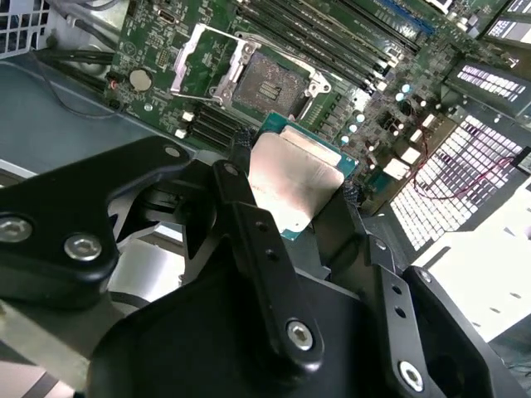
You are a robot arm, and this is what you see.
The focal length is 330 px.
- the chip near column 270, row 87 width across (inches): 2
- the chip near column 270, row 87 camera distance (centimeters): 32
